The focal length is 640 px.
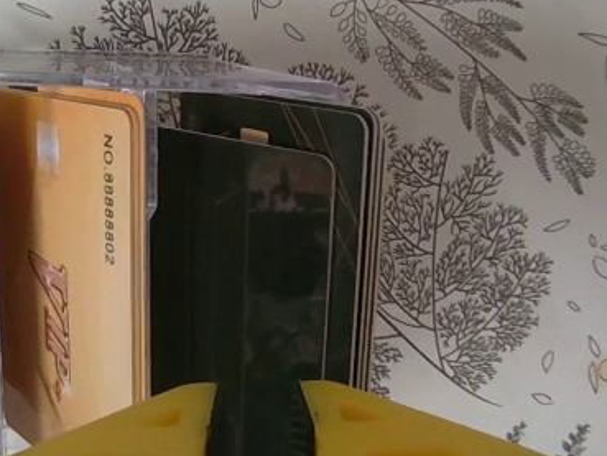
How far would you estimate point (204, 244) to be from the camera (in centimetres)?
12.2

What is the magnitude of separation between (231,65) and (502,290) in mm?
101

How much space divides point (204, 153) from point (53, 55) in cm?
5.8

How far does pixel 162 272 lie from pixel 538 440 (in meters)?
0.142

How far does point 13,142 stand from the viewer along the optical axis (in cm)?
13.0

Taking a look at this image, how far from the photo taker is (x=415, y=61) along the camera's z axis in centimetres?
17.0

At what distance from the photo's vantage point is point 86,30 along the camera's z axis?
15.7cm

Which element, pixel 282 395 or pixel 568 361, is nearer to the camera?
pixel 282 395

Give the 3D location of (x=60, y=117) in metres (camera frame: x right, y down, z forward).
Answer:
(-0.047, -0.021, 0.120)

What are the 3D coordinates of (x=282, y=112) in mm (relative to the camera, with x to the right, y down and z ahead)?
(-4, -20, 109)

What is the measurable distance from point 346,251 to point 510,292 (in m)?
0.104

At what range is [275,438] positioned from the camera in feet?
0.396

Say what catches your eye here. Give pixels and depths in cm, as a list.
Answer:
- gold card (68,267): 12.9 cm
- black card (240,251): 11.7 cm

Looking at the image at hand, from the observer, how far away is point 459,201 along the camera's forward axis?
183mm

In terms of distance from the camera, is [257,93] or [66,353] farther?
[66,353]

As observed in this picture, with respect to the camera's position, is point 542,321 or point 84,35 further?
point 542,321

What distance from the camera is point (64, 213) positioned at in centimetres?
12.6

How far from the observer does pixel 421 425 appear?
0.255 feet
